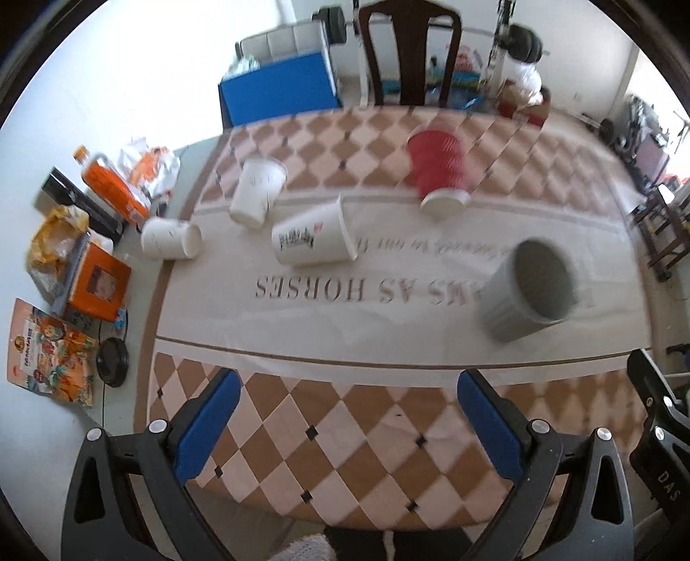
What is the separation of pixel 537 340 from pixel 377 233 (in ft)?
0.833

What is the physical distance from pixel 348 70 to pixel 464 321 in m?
2.400

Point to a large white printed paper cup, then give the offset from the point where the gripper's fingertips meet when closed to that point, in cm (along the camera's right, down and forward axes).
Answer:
(313, 235), offset (-3.6, -9.7, 15.6)

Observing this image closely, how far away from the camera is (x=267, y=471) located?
255 millimetres

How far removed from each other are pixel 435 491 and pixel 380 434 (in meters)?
0.099

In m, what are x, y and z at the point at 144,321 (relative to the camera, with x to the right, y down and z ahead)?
(-0.341, 0.049, 0.351)

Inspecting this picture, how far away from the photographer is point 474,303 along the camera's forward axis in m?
0.295

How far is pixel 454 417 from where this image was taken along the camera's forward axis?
0.830ft

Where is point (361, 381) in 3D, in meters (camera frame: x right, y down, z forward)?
(0.017, 0.099, 0.282)

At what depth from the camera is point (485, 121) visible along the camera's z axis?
1.344 ft

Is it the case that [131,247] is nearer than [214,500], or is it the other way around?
[214,500]

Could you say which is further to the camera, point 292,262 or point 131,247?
point 131,247

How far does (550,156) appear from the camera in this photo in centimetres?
36.5

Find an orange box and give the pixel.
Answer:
(97, 285)

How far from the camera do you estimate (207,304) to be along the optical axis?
1.124ft

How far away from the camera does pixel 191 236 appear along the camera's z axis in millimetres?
353

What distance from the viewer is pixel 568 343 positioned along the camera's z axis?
0.255 m

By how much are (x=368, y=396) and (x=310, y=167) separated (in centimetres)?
36.1

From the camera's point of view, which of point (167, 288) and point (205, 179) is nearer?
point (167, 288)
